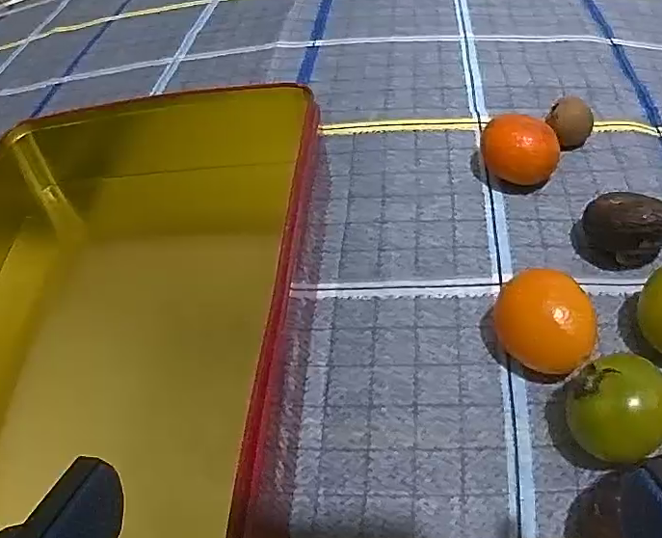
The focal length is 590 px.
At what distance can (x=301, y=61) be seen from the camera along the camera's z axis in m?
0.377

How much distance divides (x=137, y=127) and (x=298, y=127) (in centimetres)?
8.4

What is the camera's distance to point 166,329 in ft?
0.800

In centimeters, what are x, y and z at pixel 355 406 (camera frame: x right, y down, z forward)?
(0.8, 4.9, 20.9)

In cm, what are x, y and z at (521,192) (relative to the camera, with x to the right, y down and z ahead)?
(9.0, -3.7, 26.9)

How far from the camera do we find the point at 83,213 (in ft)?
0.994

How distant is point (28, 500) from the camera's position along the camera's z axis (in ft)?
0.648

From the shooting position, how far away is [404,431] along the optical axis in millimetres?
199

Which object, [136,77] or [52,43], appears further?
[52,43]

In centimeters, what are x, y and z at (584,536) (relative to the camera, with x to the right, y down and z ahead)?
(8.0, 8.5, 16.3)

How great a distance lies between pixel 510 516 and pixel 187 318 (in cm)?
15.1

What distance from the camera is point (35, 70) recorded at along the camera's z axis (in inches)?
17.79

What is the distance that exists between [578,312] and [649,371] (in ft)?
0.108

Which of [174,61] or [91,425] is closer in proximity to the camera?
[91,425]

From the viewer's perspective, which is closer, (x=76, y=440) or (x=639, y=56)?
(x=76, y=440)

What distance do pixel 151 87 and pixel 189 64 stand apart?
0.034 metres

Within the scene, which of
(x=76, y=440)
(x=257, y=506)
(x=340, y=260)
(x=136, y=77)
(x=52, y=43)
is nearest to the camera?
(x=257, y=506)

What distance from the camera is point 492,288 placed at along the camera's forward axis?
234mm

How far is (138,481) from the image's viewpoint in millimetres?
199

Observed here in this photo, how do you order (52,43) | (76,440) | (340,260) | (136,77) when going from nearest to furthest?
(76,440) < (340,260) < (136,77) < (52,43)

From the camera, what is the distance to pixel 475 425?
0.645 feet

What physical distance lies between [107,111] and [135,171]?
1.59 inches

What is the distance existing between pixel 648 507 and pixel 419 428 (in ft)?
0.381
